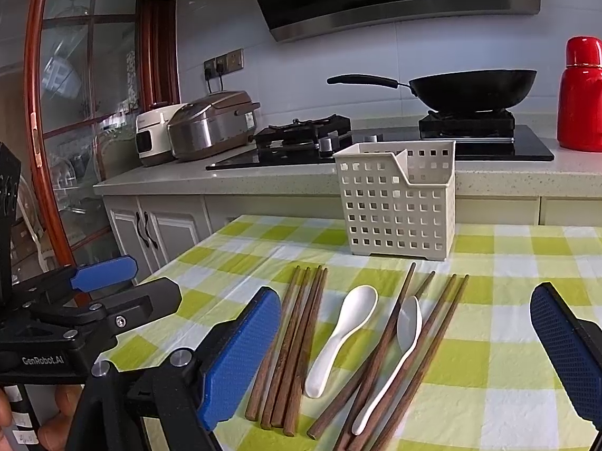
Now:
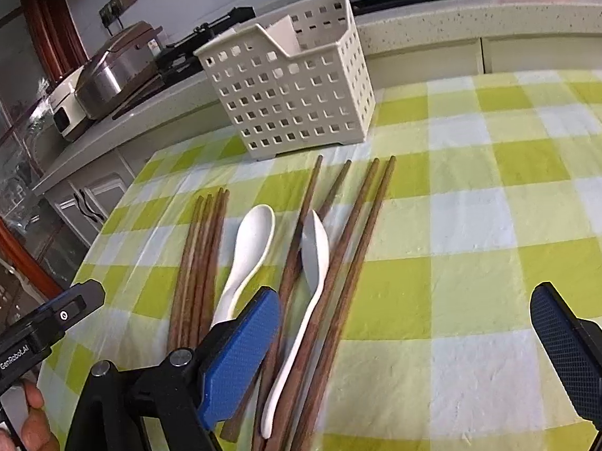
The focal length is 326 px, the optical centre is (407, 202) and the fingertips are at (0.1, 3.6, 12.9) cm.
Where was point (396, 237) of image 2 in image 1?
[467, 327]
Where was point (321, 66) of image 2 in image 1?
[430, 197]
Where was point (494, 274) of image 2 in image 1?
[533, 356]
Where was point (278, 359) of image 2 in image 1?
[372, 387]
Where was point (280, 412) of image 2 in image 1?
[371, 421]
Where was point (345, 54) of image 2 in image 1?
[448, 193]
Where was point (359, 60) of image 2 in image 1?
[452, 199]
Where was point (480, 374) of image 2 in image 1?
[518, 412]
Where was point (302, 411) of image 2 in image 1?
[387, 422]
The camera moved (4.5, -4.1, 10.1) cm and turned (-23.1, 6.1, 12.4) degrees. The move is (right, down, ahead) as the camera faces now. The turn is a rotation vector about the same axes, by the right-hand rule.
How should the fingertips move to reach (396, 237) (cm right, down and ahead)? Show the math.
Match in image 1: (467, 327)
Lens distortion: too large to triangulate
Depth by eye ≈ 22.8 cm
Right of the camera = (x − centre x) × depth / focal length = (396 − 407) × 22.8 / 326 = -0.8 cm
Down from the camera = (y − centre y) × depth / focal length = (237 − 202) × 22.8 / 326 = 2.4 cm
Offset = (right, down, depth) − fingertips = (-0.8, 2.4, 22.8) − (0.1, 3.6, 12.9) = (-0.9, -1.2, 9.9) cm
Between the fingers? no
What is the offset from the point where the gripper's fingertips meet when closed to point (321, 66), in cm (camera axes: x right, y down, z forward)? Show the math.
Match in image 1: (430, 197)
Lens distortion: too large to triangulate
Depth by eye ≈ 26.3 cm
Right of the camera ≈ -7.6 cm
Down from the camera ≈ -12.0 cm
Offset = (right, down, depth) − fingertips = (-7.6, -12.0, 26.3) − (0.1, 3.6, 12.9) = (-7.7, -15.6, 13.4) cm
Between the fingers? no
